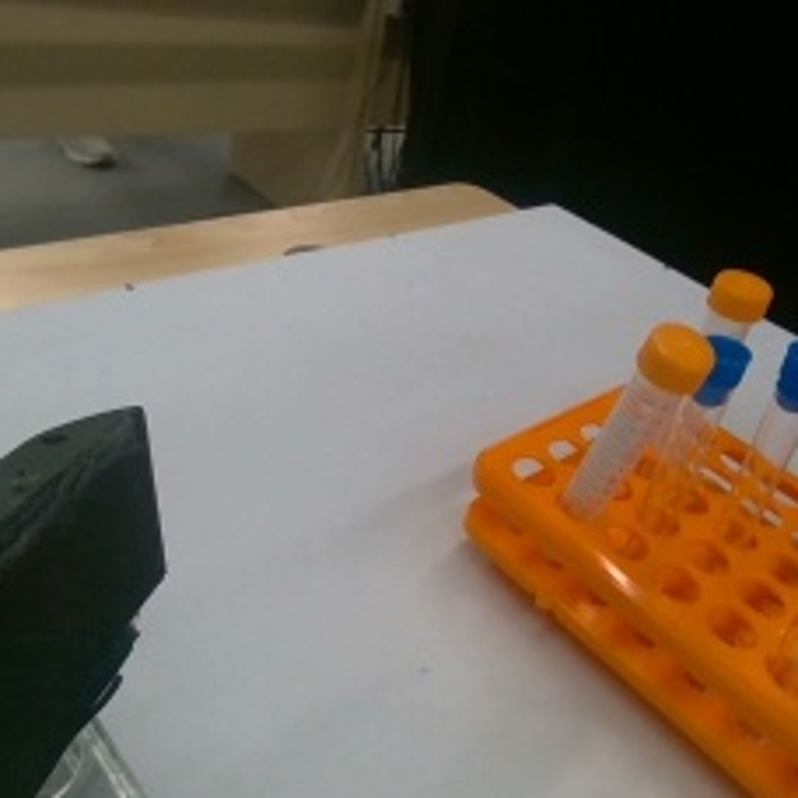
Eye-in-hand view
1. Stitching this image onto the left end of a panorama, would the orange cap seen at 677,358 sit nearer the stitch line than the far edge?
Yes
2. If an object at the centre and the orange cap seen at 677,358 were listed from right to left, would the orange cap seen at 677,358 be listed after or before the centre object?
Before
